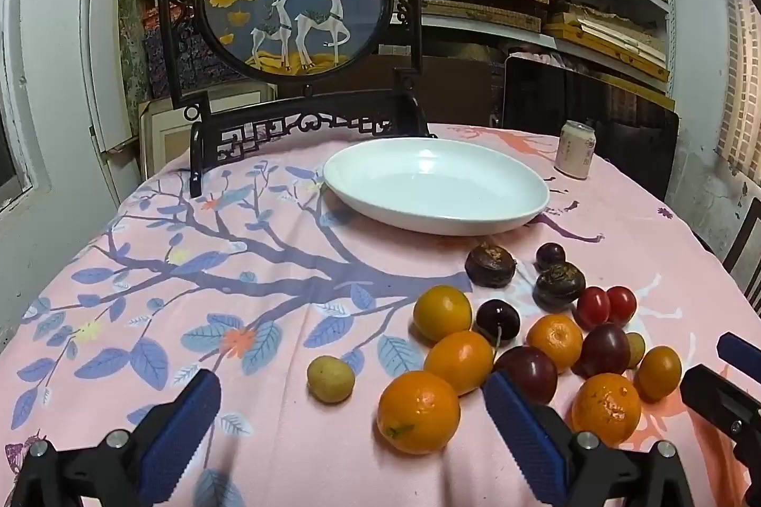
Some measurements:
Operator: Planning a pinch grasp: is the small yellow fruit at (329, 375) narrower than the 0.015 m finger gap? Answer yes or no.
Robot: No.
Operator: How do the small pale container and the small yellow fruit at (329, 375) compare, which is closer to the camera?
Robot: The small yellow fruit.
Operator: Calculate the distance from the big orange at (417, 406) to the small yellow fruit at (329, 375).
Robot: 0.053 m.
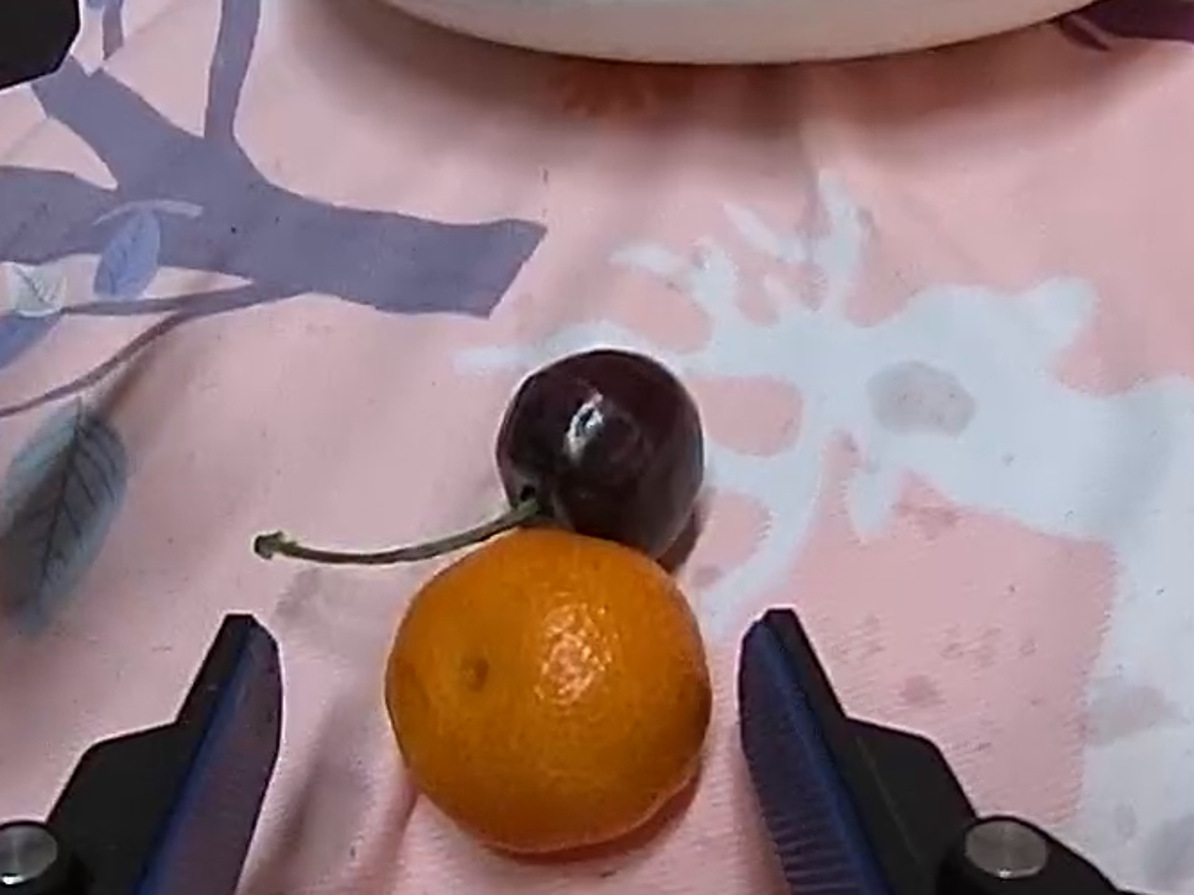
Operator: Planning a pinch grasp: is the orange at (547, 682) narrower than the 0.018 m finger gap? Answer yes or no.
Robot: No.
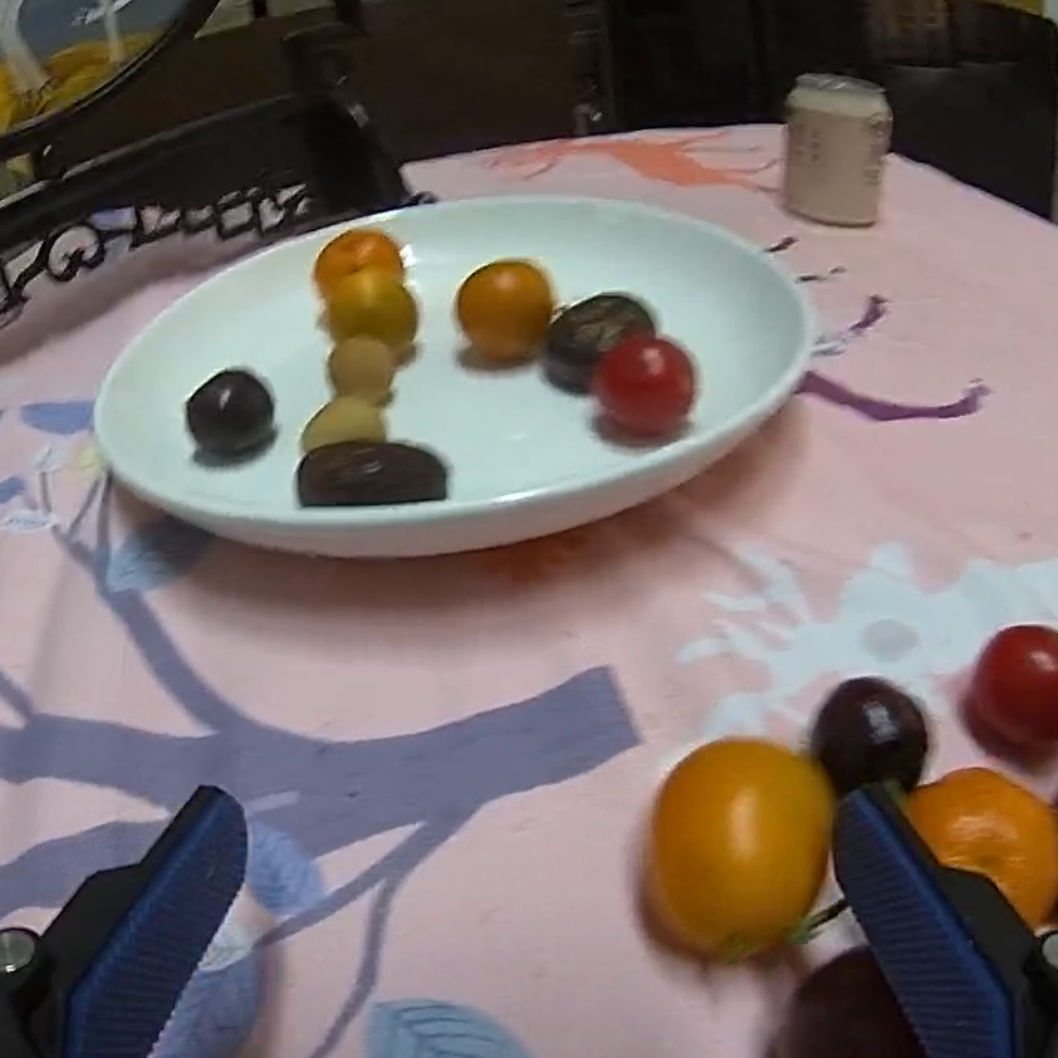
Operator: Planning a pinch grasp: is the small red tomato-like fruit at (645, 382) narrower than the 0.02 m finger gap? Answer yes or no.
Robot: No.
